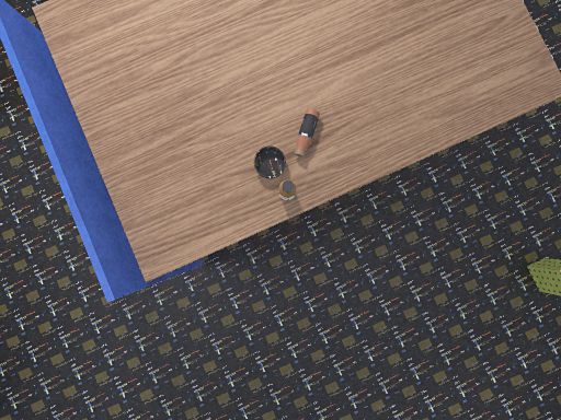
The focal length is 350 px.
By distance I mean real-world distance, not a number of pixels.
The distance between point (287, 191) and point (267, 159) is 18.5 cm.
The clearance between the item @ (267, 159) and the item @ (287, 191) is 3.1 cm.
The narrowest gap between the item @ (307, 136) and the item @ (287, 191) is 8.9 cm.
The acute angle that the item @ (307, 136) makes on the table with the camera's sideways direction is 72 deg.
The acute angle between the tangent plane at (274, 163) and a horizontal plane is 0 deg.
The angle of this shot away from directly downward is 4 deg.
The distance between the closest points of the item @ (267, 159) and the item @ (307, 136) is 2.9 cm.
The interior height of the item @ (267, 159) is 2.7 cm.
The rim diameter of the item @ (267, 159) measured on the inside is 8.4 cm.
